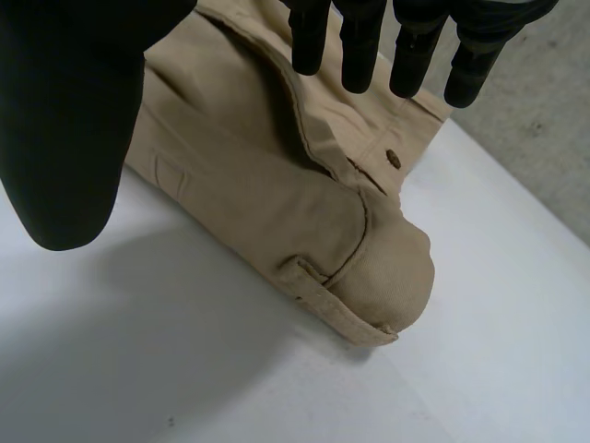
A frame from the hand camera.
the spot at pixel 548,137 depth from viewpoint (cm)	56
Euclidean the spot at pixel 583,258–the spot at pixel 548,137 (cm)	19
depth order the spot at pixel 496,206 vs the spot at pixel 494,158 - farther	spot at pixel 494,158
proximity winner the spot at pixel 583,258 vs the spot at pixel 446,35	spot at pixel 583,258
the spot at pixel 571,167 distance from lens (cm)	55
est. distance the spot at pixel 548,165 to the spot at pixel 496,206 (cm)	22
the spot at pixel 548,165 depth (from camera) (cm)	57
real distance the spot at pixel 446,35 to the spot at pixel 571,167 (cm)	29
